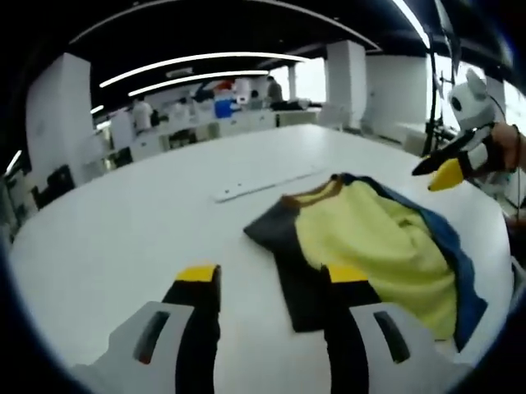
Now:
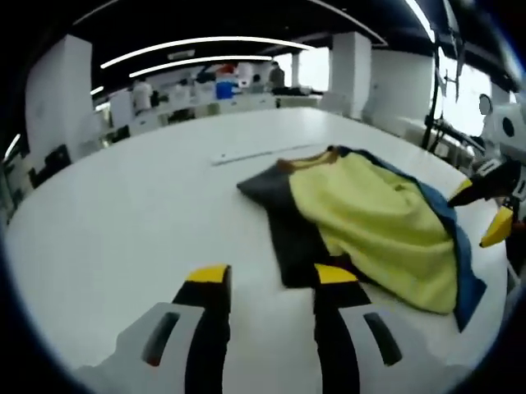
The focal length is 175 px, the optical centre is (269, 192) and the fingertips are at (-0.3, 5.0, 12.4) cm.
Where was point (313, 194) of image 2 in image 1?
[319, 238]
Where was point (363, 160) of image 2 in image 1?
[368, 189]
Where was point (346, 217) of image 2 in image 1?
[352, 262]
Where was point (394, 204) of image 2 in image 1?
[400, 245]
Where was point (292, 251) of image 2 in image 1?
[302, 303]
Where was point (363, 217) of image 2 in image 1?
[369, 263]
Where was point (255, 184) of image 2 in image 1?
[261, 226]
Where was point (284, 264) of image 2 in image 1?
[295, 315]
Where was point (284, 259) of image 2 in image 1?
[293, 308]
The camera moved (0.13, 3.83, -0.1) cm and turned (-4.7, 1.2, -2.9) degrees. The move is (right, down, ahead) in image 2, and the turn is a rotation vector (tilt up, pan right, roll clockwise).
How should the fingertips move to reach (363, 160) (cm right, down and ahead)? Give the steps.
Same point in image 1: (368, 189)
Lens distortion: too large to triangulate
Depth by eye ≈ 26.9 cm
Right of the camera ≈ 16.4 cm
Down from the camera ≈ -5.6 cm
From the fingertips = (right, down, depth) - fingertips = (16.4, -5.6, 26.9) - (-0.3, 5.0, 12.4) = (16.7, -10.6, 14.5) cm
Between the fingers? no
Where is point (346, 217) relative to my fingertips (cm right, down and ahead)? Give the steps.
Same point in image 1: (352, 262)
Lens distortion: too large to triangulate
Depth by eye ≈ 15.4 cm
Right of the camera ≈ 7.3 cm
Down from the camera ≈ 2.3 cm
From the fingertips = (right, down, depth) - fingertips = (7.3, 2.3, 15.4) - (-0.3, 5.0, 12.4) = (7.6, -2.7, 3.0) cm
Between the fingers? no
